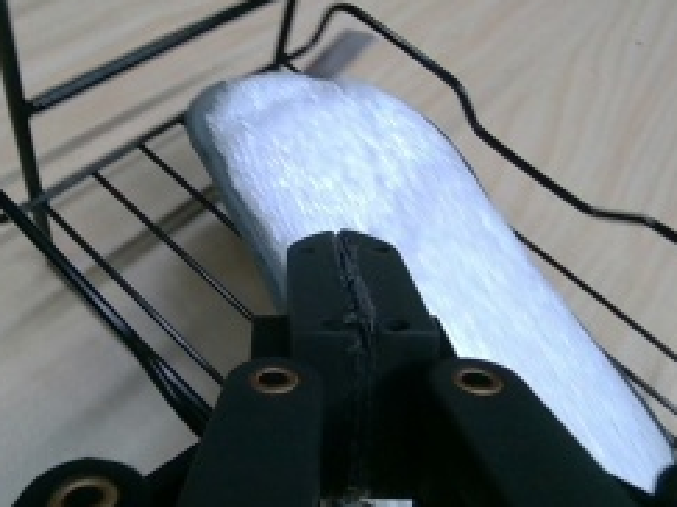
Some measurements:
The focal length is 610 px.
**From this vantage point, how far off is pixel column 522, row 182?
A: 17.9 centimetres B: 27.4 centimetres C: 11.6 centimetres**
B

**Find the distance between pixel column 73, row 341 and the camera.
A: 17.6 centimetres B: 10.0 centimetres**
A

**Estimate depth: pixel column 672, row 224.
A: 40.6 centimetres B: 28.9 centimetres**
B

**Can you tell how far pixel column 461, row 32 is from the camera?
A: 33.1 centimetres B: 17.7 centimetres C: 5.1 centimetres D: 9.5 centimetres**
A

**I want to know how far pixel column 675, row 4 is from the camera.
A: 154.5 centimetres B: 80.1 centimetres C: 298.0 centimetres D: 41.5 centimetres**
D

**How far is pixel column 137, row 57 from where the picture was taken?
A: 15.9 centimetres B: 8.1 centimetres**
A

